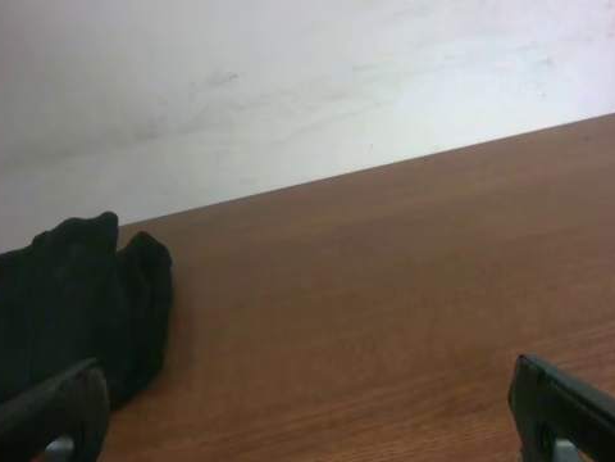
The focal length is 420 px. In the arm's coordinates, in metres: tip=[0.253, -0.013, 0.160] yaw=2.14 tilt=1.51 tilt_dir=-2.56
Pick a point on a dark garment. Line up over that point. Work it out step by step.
Dark garment: pixel (64, 302)
Where the gripper would land: below the picture
Error right in the picture ≈ -0.205 m
Error up in the picture ≈ 0.177 m
Picture right, in the arm's axes = (cos(yaw), sin(yaw)) = (cos(2.14), sin(2.14)) = (-0.539, 0.842)
Picture up, in the arm's axes = (-sin(yaw), cos(yaw)) = (-0.842, -0.539)
Move = error right × picture right + error up × picture up = -0.205 × (-0.539, 0.842) + 0.177 × (-0.842, -0.539) = (-0.039, -0.268) m
Target = tip + move = (0.253, -0.013) + (-0.039, -0.268) = (0.214, -0.281) m
Length of the move = √((-0.039)² + (-0.268)²) = 0.271 m
Lined up before moving (within 0.02 m)? 0.271 ≥ 0.02, so no
